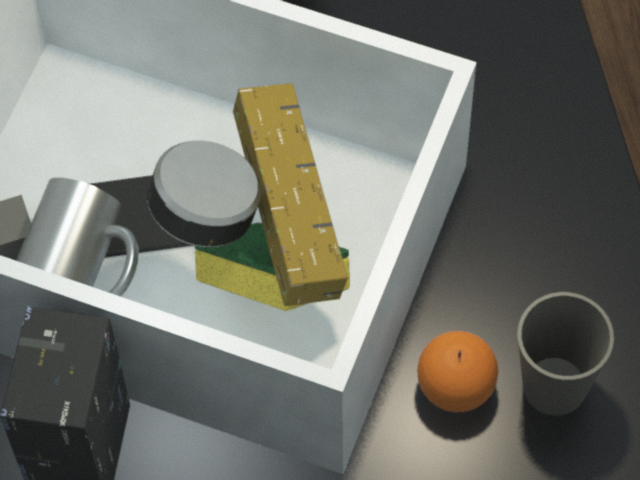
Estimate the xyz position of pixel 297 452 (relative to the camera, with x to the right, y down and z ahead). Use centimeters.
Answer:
(-1.8, 17.0, 174.1)

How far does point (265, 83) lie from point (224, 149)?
0.157 m

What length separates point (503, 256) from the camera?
183.2 centimetres

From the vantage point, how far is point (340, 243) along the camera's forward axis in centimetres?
183.6

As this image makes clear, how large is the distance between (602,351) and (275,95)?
0.328 meters

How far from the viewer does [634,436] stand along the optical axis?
1758 mm

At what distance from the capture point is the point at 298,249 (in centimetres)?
166.3

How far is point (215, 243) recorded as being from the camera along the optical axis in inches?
66.05

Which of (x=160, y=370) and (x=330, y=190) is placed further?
(x=330, y=190)

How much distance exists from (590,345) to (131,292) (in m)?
0.383

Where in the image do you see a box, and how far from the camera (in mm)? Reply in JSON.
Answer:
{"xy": [290, 195], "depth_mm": 1687}

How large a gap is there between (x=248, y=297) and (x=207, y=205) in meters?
0.102

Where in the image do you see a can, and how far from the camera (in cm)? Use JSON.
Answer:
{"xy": [204, 193], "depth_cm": 167.1}

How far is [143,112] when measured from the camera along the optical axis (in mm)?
1896

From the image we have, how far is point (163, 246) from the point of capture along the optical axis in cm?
182.9

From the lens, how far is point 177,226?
1.667 meters

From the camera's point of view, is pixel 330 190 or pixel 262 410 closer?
pixel 262 410

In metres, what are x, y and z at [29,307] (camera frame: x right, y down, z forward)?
(-0.217, 0.050, 1.628)
